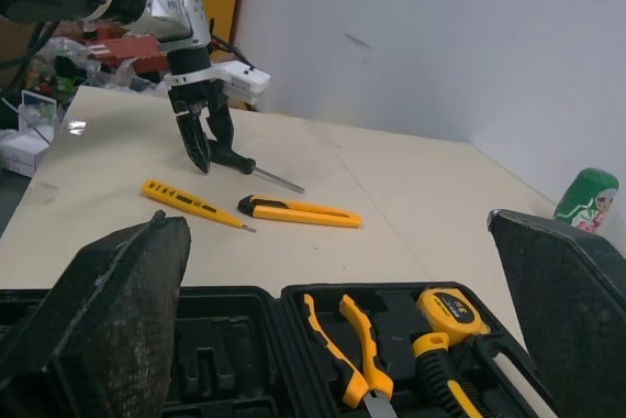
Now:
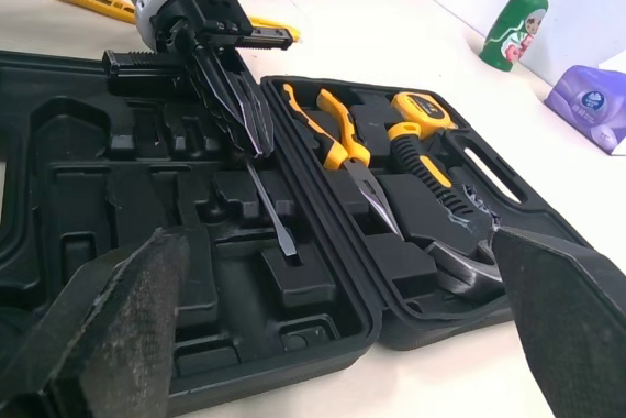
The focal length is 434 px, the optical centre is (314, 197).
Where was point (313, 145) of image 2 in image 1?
[331, 377]
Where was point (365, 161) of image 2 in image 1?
[387, 393]
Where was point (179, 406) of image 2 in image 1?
out of view
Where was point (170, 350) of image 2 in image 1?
on the gripper
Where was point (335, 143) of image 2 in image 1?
[355, 372]
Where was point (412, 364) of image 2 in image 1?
out of view
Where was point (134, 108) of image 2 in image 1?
hidden
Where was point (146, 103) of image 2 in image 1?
hidden
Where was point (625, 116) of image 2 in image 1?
out of view
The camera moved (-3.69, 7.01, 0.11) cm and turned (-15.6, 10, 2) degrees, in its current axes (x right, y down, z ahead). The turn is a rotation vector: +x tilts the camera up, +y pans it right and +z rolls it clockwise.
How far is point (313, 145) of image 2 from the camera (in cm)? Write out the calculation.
Match in image 1: (331, 377)
Lens distortion: small
With the camera's turn undone = (331, 377) rotated by (15.6, -10, -2) degrees = (260, 251)
Parallax in y = 251 − 145 = 106 px
Pixels from centre = 251 − 197 = 54 px
Depth = (focal length × move down − pixels from centre × move ahead) ÷ parallax = (434 × 7.01 − 54 × 0.11) ÷ 106 = (3042.34 − 5.94) ÷ 106 = 3036.4 ÷ 106 = 28.6 cm
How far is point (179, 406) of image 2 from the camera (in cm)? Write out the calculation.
Match in image 1: out of view, so can't triangulate
Depth ≈ 15.2 cm
